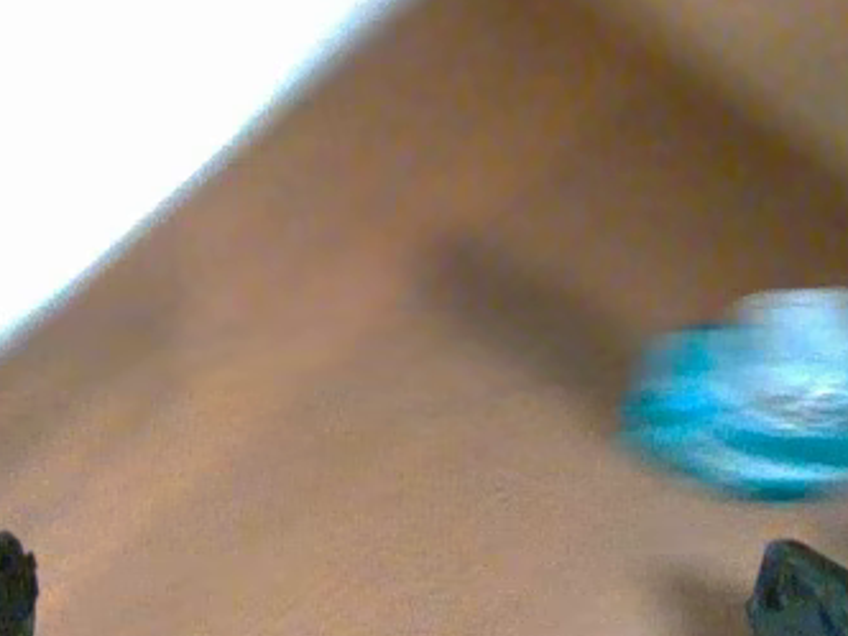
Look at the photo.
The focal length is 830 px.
(1) how much further does the gripper need to advance to be level with the teal crumpled packet
[cm] Use a full sentence.
Solution: Along where the gripper points, the separation between its tips and the teal crumpled packet is 20.6 centimeters.
(2) how far sideways is the teal crumpled packet from the tool tip
[cm] Use a full sentence.
Solution: Lining my fingers up with the teal crumpled packet takes a sideways move of 15.1 centimeters to the right.
